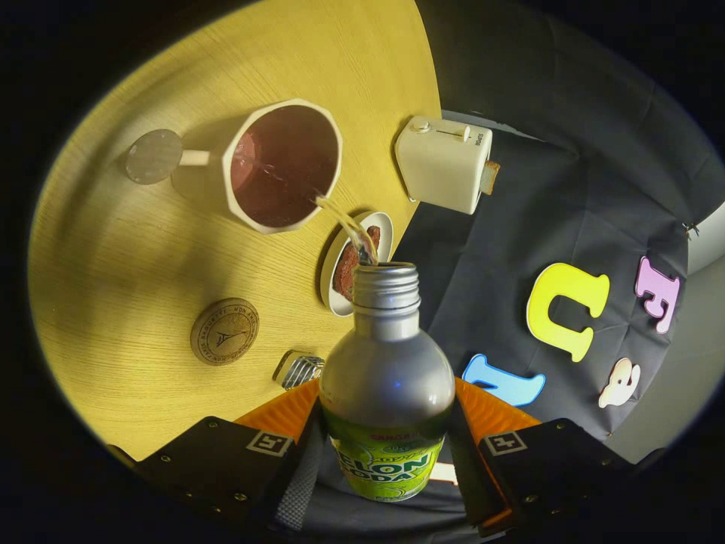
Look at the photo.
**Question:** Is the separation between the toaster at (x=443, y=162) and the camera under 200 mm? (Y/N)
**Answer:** N.

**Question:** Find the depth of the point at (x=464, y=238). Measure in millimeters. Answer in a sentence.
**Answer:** The point at (x=464, y=238) has a depth from the camera of 686 mm.

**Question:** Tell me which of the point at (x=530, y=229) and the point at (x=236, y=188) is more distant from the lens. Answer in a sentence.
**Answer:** Between the point at (x=236, y=188) and the point at (x=530, y=229), the one that lies farther from the camera is the point at (x=530, y=229).

